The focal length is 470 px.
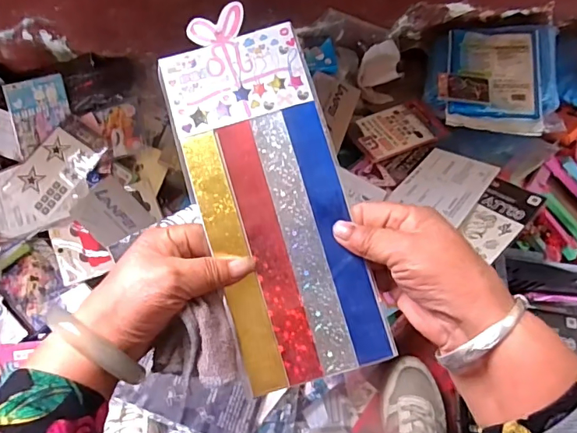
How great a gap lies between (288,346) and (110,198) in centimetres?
52.8

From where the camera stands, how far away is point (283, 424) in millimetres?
661

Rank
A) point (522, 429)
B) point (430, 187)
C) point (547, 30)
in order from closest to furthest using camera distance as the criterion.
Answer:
point (522, 429) < point (430, 187) < point (547, 30)

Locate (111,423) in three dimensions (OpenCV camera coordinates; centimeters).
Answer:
(-24.5, 28.5, 66.0)

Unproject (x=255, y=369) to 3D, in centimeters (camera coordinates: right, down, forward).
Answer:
(-2.3, 10.6, 33.5)

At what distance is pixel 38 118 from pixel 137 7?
248 millimetres

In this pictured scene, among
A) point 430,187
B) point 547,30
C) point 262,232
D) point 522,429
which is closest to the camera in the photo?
point 522,429

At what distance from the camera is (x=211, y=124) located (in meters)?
0.339

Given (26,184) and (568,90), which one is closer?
(26,184)

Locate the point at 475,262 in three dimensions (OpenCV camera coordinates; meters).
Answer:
(0.111, 0.027, 0.286)

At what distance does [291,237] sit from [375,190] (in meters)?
0.384

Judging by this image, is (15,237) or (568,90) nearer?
(15,237)

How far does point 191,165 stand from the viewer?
0.334 m

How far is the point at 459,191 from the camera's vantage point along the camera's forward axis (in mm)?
728

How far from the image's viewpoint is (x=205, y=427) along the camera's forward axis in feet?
2.138

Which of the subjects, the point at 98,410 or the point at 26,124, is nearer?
the point at 98,410

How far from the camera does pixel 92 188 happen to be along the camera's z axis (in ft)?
2.505

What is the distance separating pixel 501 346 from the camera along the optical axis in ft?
0.894

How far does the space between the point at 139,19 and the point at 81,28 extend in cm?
10.4

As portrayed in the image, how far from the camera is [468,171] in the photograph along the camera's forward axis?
75.5cm

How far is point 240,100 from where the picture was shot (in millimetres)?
340

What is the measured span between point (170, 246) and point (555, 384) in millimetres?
239

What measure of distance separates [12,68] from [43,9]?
0.150m
